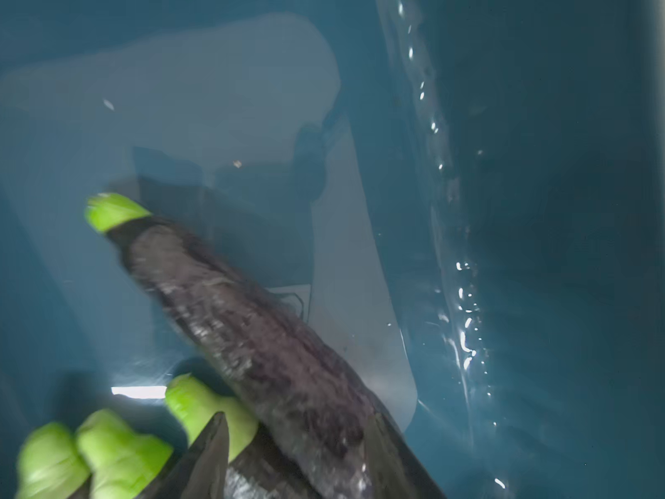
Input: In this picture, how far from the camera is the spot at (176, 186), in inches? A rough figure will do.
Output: Depth: 4 inches.
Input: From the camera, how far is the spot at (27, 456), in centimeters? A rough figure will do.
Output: The depth is 8 centimeters.
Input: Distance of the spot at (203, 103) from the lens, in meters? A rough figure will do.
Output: Close to 0.11 meters.
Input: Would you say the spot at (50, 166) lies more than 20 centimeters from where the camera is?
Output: no
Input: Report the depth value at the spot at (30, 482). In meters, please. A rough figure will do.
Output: That's 0.08 meters.
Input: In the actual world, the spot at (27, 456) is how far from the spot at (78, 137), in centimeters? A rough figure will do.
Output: Somewhere around 11 centimeters.
